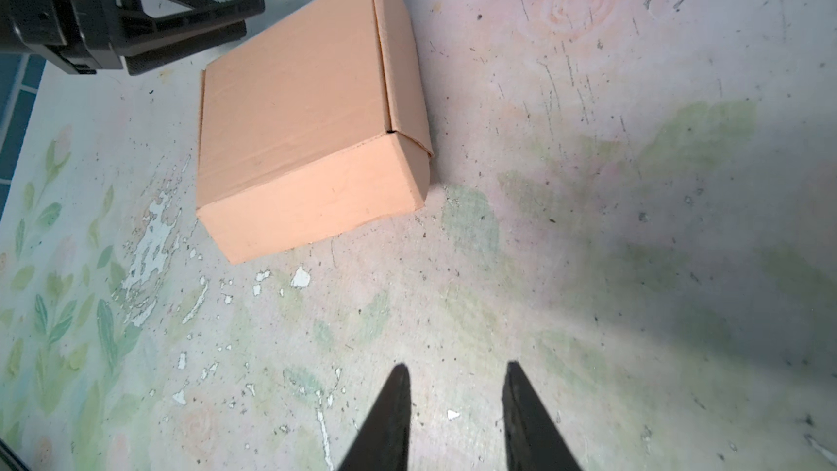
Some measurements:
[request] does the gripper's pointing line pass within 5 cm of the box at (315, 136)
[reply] No.
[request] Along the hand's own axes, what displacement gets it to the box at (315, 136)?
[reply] Left 7.2 cm, up 3.3 cm, forward 11.2 cm.
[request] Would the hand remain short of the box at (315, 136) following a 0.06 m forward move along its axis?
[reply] Yes.
